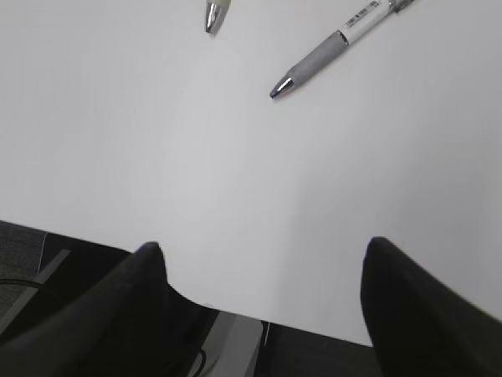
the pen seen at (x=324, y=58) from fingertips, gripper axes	Right by 1 inch, then up by 2 inches, then forward by 6 inches
